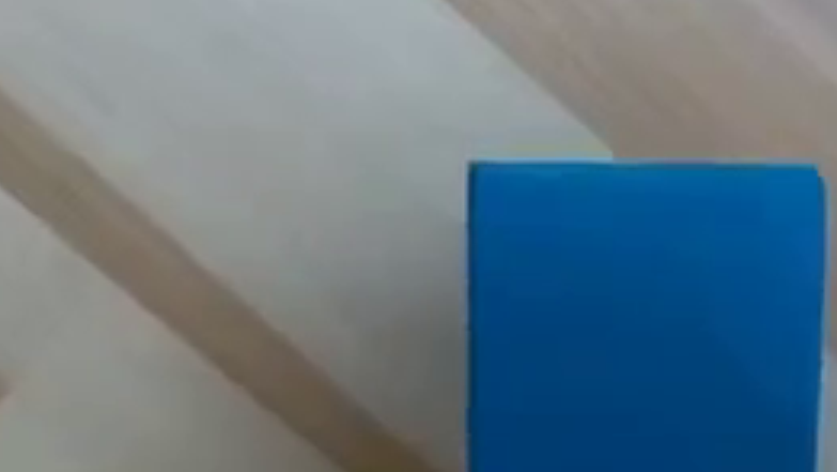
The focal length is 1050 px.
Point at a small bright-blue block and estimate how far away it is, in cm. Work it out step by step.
Location: (642, 261)
Opposite edges: (473, 388), (816, 388)
Span in pixels = 816 − 473 = 343 px
Physical span ≈ 2.7 cm
Distance from the camera = focal length × physical span / span in pixels = 1050 × 2.7 / 343 = 8.3 cm
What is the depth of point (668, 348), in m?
0.082
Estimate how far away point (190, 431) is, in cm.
10.9
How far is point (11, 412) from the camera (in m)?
0.109
